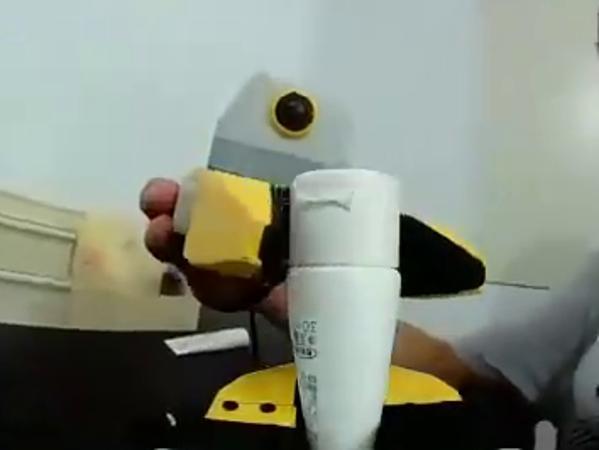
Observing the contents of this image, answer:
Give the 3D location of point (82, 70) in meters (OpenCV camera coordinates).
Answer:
(-0.390, -0.263, 0.504)

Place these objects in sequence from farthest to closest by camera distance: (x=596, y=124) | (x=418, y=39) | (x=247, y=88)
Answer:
(x=418, y=39) > (x=596, y=124) > (x=247, y=88)

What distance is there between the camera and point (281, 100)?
7.04 inches

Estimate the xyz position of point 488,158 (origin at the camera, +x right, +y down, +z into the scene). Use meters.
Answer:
(0.395, -0.138, 0.670)

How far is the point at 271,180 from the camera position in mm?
184

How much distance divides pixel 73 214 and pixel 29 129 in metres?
0.24

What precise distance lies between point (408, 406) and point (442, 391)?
1.2 centimetres

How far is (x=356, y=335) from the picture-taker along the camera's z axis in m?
0.08

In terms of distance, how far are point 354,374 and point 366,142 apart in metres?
0.80

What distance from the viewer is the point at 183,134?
70.6cm

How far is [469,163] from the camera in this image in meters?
0.69

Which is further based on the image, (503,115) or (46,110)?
(503,115)

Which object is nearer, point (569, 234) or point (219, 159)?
point (219, 159)

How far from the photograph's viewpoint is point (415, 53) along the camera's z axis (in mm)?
790

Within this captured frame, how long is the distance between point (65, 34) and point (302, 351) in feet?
2.17

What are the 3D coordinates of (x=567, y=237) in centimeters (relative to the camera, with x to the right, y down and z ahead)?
(52.1, 3.3, 55.8)

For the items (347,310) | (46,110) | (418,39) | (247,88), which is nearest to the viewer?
(347,310)

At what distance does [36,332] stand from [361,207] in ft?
1.37

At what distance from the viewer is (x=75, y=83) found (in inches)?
19.74

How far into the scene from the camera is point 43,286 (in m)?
0.34

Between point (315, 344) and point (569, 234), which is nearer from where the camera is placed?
point (315, 344)

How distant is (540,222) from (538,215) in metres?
0.01

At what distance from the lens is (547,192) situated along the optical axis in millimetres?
592
